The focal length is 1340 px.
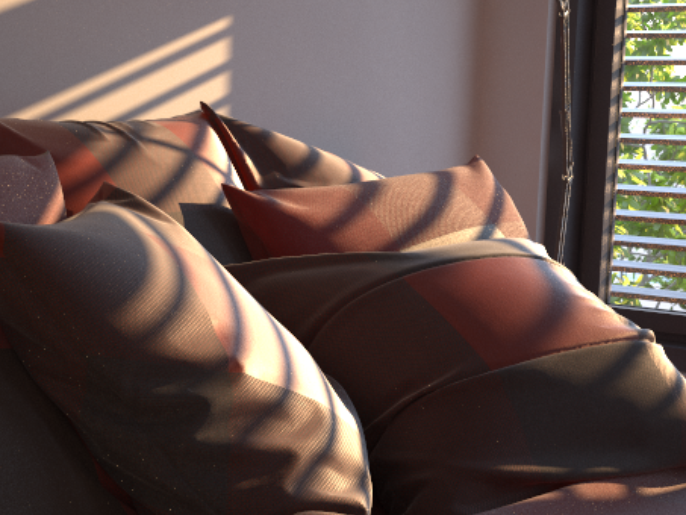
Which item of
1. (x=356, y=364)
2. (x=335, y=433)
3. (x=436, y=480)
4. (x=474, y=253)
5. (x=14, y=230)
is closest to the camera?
(x=14, y=230)

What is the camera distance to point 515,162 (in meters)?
3.63

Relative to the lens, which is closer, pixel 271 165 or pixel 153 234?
pixel 153 234

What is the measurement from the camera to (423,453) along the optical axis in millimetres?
1751

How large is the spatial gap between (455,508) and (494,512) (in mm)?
90

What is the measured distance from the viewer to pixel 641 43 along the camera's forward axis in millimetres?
3596

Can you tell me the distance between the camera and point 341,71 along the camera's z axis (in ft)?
10.3

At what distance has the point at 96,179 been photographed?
6.67ft

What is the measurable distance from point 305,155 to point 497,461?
0.97m

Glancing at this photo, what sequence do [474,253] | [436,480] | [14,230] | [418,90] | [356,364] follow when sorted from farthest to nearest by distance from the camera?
1. [418,90]
2. [474,253]
3. [356,364]
4. [436,480]
5. [14,230]

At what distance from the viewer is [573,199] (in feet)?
11.9

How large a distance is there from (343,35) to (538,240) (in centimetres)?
87

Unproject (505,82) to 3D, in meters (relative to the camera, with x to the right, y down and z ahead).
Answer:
(0.44, -0.47, 3.64)

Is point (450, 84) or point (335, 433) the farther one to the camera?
point (450, 84)

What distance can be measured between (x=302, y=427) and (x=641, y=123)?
7.47 feet

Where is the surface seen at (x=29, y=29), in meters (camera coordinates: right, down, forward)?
(-0.55, -0.40, 2.35)

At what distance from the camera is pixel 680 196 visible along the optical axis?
3556 mm

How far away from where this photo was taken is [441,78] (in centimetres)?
350

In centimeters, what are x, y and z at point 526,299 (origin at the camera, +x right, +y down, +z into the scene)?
(27, 6, 196)

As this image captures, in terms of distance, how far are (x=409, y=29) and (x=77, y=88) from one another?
1.14m

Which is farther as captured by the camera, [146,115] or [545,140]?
[545,140]

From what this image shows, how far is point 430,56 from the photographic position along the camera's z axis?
3451 millimetres

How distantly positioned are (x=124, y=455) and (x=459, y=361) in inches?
21.8
